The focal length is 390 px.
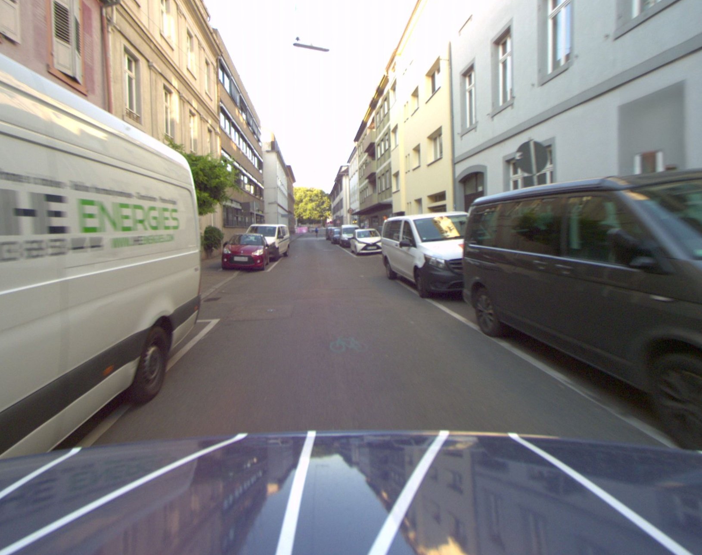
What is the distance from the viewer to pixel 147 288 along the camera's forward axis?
3387 millimetres

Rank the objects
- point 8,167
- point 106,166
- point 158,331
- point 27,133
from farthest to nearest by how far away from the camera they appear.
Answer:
point 158,331 > point 106,166 > point 27,133 > point 8,167

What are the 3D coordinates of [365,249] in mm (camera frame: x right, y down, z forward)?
(713, -1583, 21777)

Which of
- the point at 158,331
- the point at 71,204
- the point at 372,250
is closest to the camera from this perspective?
the point at 71,204

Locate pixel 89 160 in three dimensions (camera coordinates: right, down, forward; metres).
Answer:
(-1.86, -0.83, 2.54)

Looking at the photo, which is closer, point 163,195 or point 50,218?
point 50,218

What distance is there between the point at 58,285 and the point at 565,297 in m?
4.05

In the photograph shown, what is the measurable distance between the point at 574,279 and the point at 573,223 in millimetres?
569

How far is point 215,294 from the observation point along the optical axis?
10.8 m

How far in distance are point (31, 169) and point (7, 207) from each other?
0.29m

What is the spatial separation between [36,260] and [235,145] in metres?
27.6

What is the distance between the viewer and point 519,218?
4.70 meters

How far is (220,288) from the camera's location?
454 inches

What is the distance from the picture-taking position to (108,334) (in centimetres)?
276

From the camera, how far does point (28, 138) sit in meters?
1.98

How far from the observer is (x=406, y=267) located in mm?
9669

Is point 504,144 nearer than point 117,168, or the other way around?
point 117,168

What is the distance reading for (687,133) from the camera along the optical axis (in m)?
6.54

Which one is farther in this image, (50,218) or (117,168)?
(117,168)

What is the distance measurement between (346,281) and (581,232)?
28.8 feet

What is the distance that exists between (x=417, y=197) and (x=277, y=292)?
13.6 meters

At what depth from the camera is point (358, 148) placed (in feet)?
158

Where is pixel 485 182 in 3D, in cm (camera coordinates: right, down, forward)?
(457, -332, 1376)
